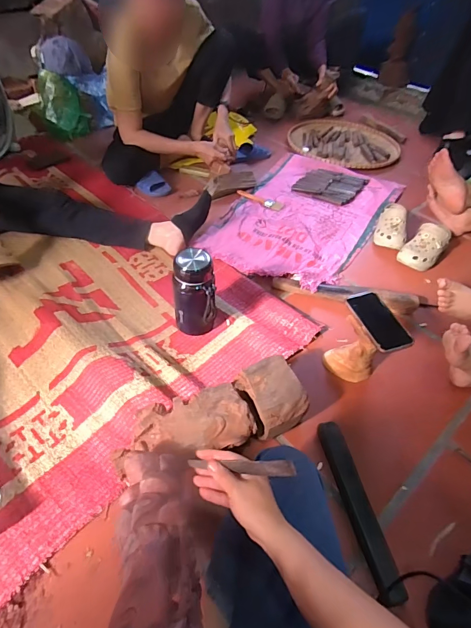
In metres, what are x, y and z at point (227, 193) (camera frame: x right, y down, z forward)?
(-0.029, -0.435, 1.356)

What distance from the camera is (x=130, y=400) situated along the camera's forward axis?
787mm

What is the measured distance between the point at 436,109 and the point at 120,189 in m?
1.391

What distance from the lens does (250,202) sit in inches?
52.70

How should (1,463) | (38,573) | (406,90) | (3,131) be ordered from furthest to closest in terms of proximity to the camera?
(406,90) > (3,131) > (1,463) > (38,573)

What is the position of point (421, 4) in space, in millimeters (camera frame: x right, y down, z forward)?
(897, -1492, 1809)

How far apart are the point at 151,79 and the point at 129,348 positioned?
3.327 feet

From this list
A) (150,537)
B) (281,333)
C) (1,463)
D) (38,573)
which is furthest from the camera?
(281,333)

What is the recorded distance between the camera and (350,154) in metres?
1.626

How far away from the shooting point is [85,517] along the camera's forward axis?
0.660m

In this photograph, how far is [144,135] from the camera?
1.344 meters

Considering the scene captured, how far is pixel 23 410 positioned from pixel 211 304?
45.6 cm

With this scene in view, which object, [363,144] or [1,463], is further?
[363,144]

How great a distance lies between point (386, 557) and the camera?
2.021 feet

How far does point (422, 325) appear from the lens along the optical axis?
984mm

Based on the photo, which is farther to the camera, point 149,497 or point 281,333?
point 281,333

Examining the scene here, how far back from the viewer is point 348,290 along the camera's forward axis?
3.322 ft

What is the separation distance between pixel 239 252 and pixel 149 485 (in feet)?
2.466

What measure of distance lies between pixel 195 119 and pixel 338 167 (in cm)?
60.8

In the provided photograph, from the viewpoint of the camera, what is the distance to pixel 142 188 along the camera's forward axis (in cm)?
135.9

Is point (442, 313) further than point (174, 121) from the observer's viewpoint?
No

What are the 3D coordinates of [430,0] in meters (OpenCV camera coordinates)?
(0.918, -1.478, 1.773)

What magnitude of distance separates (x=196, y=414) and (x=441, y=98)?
1.699 m
